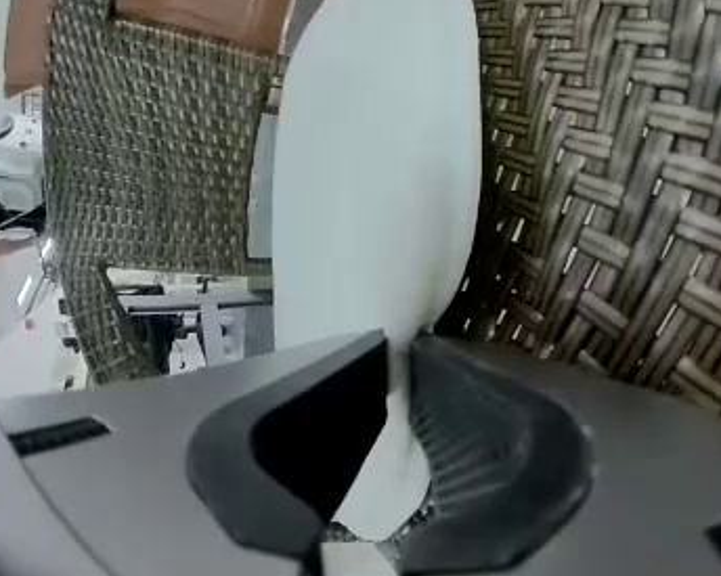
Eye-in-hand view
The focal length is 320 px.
Query: Is the point at (210,329) further away from the camera than the point at (265,223)?
Result: Yes.
Query: What's the camera depth reading for the point at (128,133)?
Result: 27.6 centimeters.
Query: Could you estimate how far the point at (260,250) is from the camera?
Result: 37.7 centimeters.
